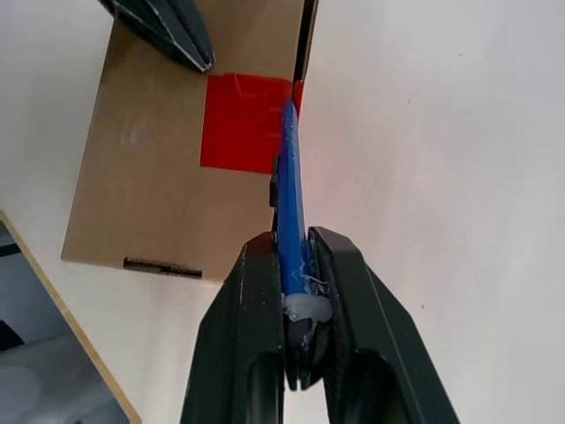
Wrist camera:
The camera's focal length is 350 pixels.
- less depth (point (155, 89) vs point (433, 187)): Point (155, 89)
- distance from camera to point (161, 84): 6 inches
- viewer distance to point (141, 178): 5 inches
